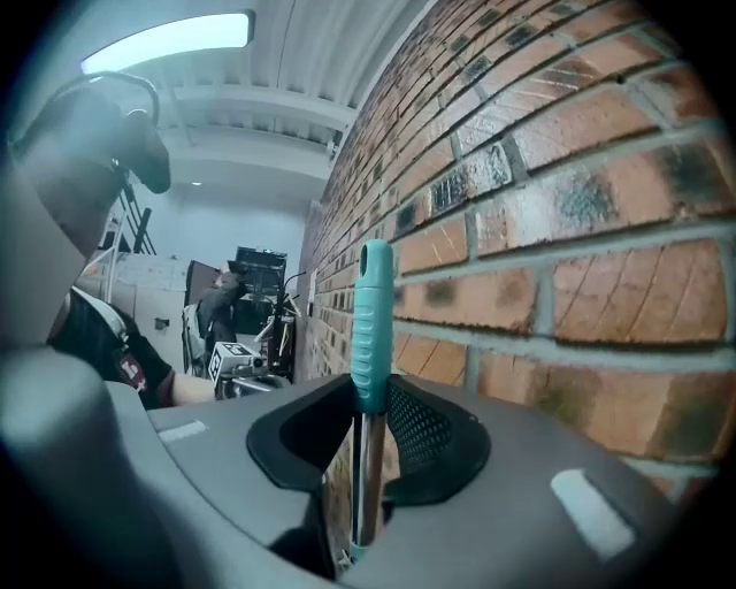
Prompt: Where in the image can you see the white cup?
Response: I can't tell, because I don't see any white cup.

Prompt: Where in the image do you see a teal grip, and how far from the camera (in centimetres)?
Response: column 372, row 310, 11 centimeters

